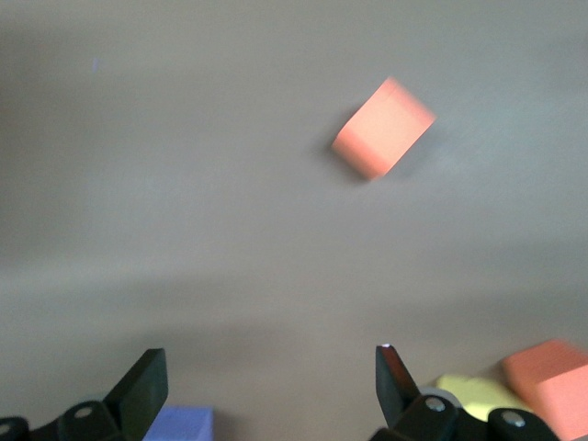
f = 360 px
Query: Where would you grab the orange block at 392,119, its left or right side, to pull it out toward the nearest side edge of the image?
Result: right
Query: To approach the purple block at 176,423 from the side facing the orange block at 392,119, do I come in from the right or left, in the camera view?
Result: right
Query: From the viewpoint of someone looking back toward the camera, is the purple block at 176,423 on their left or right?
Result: right
